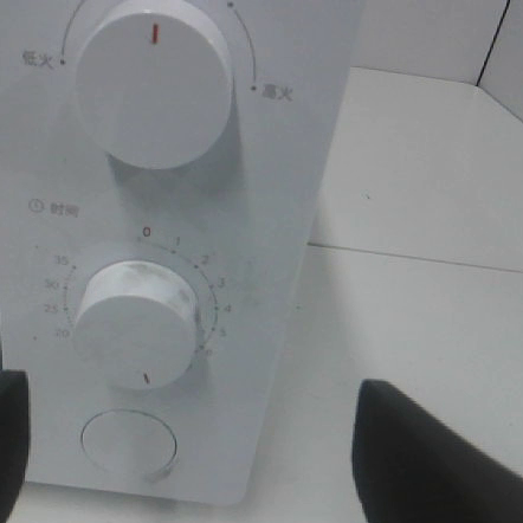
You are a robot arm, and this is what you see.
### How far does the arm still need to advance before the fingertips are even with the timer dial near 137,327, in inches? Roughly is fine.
around 2 in

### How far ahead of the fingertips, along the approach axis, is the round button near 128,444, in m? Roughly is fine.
around 0.08 m

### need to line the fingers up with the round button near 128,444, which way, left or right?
left

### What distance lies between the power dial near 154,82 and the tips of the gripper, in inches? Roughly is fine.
around 3 in

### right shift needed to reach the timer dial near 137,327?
no

